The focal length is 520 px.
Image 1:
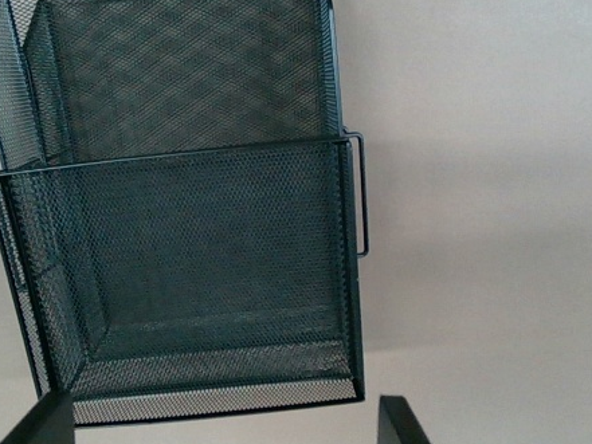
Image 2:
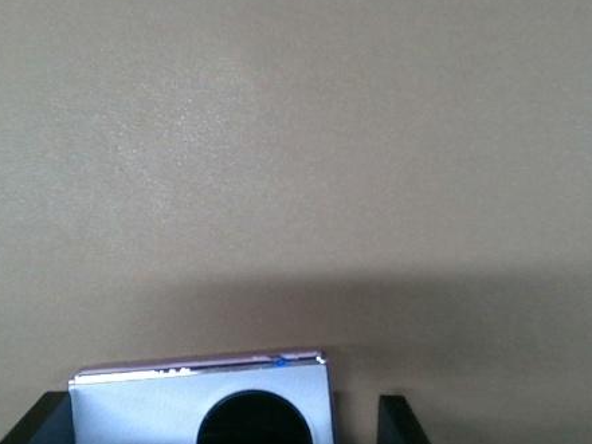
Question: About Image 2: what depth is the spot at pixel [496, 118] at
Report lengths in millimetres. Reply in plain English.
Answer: The distance between the lens and the spot at pixel [496, 118] is 165mm.

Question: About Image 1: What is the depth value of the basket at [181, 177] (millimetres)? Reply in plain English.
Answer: The distance from the camera to the basket at [181, 177] is 490mm.

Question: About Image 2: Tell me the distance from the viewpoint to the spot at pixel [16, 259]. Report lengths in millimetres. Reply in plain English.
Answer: Relative to the camera, the spot at pixel [16, 259] sits at a depth of 162mm.

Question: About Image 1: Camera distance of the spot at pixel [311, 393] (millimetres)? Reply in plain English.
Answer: Along the camera's viewing axis, the spot at pixel [311, 393] is 405mm out.

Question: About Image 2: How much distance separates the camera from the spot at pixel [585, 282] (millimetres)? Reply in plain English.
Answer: Looking through the camera, the spot at pixel [585, 282] is about 164mm away.

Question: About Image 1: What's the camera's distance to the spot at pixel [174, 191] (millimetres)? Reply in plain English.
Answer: The spot at pixel [174, 191] sits 493mm from the camera.

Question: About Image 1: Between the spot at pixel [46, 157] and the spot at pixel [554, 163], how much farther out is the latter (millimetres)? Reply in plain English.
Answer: The camera's distance to the spot at pixel [554, 163] is greater than its distance to the spot at pixel [46, 157] by 88mm.

